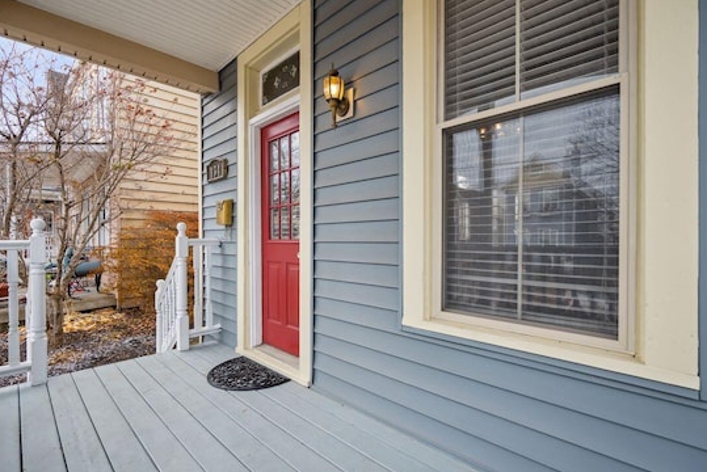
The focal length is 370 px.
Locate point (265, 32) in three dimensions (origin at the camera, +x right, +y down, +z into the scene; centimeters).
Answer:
(-73, -169, 318)

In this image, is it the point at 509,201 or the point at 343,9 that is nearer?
the point at 509,201

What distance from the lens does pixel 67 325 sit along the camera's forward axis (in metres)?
5.38

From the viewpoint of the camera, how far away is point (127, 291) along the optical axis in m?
5.98

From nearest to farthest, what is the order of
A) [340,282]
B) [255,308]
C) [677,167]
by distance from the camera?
1. [677,167]
2. [340,282]
3. [255,308]

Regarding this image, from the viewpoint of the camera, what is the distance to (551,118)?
1530 millimetres

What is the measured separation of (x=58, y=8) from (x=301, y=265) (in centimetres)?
268

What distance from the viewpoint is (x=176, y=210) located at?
21.7ft

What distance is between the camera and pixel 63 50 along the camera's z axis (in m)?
3.17

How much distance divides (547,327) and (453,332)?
42cm

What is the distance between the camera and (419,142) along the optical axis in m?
1.94

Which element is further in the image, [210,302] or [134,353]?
[134,353]

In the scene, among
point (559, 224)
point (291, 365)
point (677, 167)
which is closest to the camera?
point (677, 167)

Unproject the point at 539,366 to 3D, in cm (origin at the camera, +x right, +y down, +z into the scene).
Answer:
(76, 53, 147)

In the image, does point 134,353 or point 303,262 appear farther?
point 134,353

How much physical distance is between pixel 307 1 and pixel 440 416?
2.81 meters

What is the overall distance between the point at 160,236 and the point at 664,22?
6.29 meters

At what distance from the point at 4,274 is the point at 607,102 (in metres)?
8.13

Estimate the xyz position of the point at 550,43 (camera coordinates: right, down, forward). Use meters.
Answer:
(0.81, -0.79, 1.54)

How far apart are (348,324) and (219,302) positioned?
1975 millimetres

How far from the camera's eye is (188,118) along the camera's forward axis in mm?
6676

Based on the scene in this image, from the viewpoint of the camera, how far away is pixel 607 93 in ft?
4.54

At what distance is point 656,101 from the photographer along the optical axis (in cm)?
121
